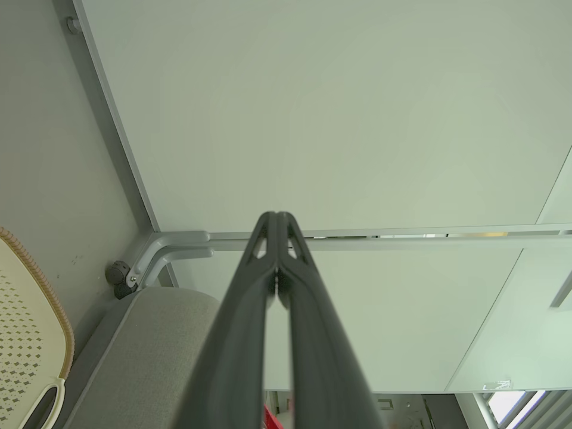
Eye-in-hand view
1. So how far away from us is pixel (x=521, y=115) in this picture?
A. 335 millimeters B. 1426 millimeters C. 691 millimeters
C
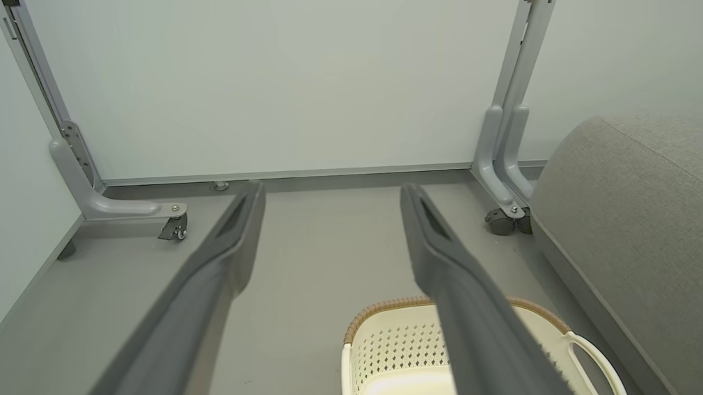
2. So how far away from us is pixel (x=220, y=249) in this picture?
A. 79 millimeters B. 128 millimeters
A
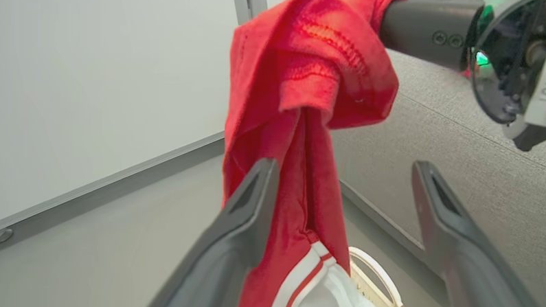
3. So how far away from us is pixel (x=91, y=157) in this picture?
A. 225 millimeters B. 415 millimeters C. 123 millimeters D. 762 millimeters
D
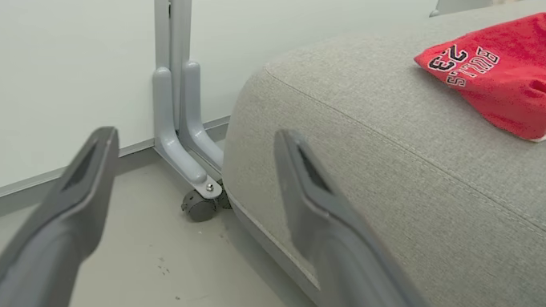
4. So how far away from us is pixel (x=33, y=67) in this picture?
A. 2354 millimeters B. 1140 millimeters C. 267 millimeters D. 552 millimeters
D
